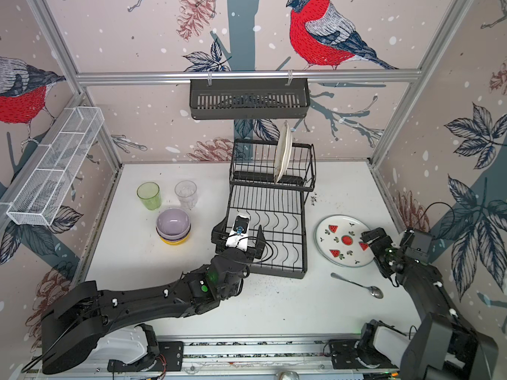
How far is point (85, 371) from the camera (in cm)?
73.4
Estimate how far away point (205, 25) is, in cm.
85.4
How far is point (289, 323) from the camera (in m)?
0.819
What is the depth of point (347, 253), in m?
0.927
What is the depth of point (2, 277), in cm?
66.5
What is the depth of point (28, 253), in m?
0.753
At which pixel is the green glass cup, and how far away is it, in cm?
(148, 192), 102.7 cm
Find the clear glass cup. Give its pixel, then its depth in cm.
(186, 190), 108.5 cm
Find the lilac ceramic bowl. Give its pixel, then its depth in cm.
(174, 224), 95.2 cm
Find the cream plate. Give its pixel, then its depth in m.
(283, 156), 0.766 m
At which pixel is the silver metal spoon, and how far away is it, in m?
(376, 291), 0.867 m
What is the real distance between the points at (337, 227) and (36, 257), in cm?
97.7
